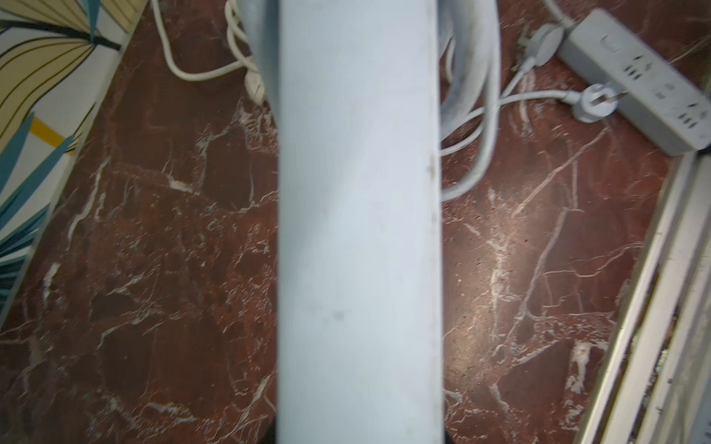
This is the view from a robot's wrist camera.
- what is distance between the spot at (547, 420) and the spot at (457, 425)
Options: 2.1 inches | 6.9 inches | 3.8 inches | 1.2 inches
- 3.8 inches
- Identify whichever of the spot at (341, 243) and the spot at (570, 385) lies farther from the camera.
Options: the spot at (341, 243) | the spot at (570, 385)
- the spot at (570, 385)
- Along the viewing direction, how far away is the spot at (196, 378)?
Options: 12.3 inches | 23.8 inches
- 12.3 inches
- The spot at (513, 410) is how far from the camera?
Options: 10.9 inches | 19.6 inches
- 10.9 inches
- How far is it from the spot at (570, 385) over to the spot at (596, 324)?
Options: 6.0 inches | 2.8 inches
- 2.8 inches
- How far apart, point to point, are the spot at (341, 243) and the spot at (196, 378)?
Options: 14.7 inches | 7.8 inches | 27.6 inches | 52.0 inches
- 14.7 inches
